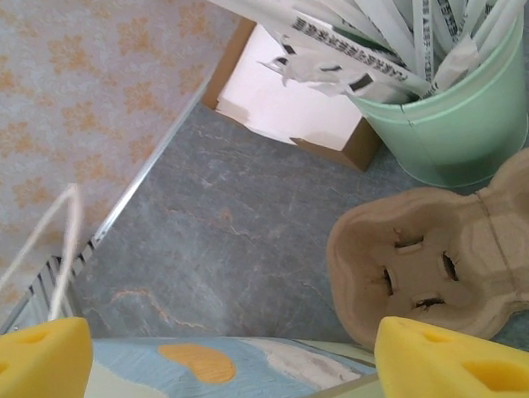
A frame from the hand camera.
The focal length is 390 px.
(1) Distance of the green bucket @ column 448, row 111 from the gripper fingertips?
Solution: roughly 193 mm
